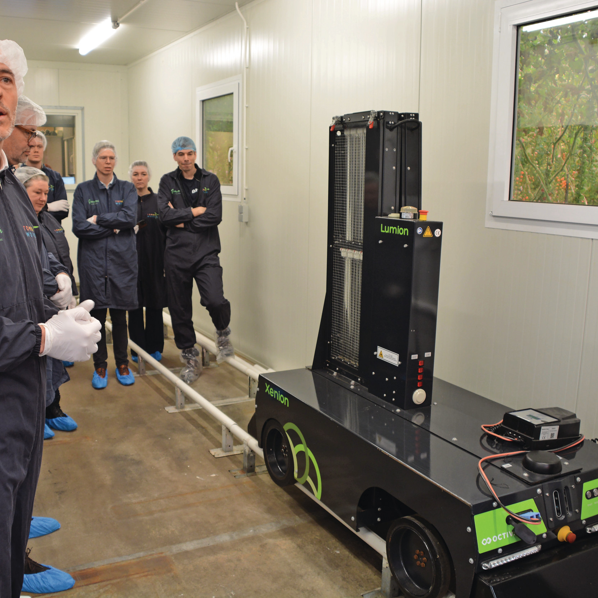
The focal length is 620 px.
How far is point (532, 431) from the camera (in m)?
2.07
